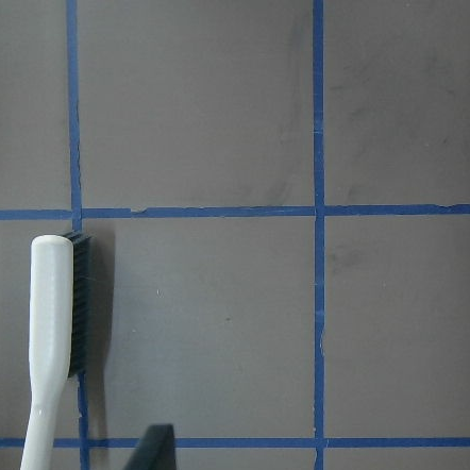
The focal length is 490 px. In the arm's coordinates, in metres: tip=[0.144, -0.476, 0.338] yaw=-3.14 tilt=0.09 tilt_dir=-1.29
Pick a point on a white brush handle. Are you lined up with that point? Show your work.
White brush handle: at (51, 250)
Going straight down, the gripper lands at: (307, 309)
Gap right in the image ≈ -0.230 m
Gap up in the image ≈ 0.063 m
Image right, in the arm's axes = (cos(yaw), sin(yaw)) = (cos(-3.14), sin(-3.14)) = (-1.000, -0.002)
Image up, in the arm's axes = (-sin(yaw), cos(yaw)) = (0.002, -1.000)
Move = gap right × image right + gap up × image up = -0.230 × (-1.000, -0.002) + 0.063 × (0.002, -1.000) = (0.230, -0.063) m
New position = tip + move = (0.144, -0.476) + (0.230, -0.063) = (0.374, -0.539) m
Length of the move = √(0.230² + (-0.063)²) = 0.238 m
Lined up (within 0.02 m)? 0.238 ≥ 0.02, so no
